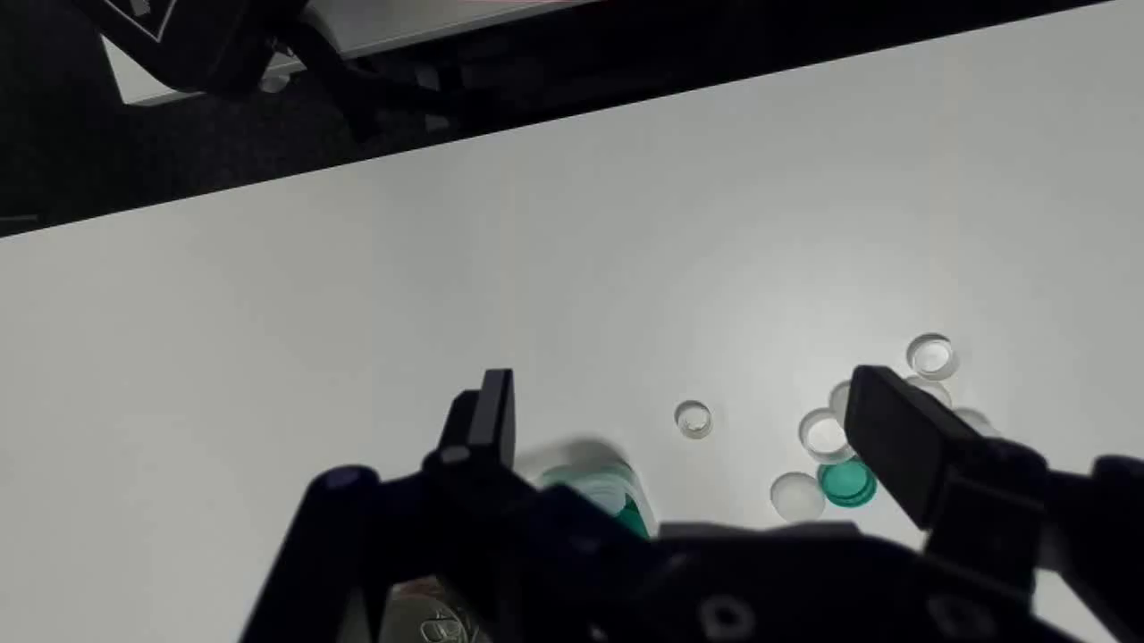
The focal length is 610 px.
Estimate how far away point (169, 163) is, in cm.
133.6
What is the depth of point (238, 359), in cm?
55.0
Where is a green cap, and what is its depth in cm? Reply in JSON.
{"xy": [848, 483], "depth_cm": 48.6}
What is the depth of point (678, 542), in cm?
8.5
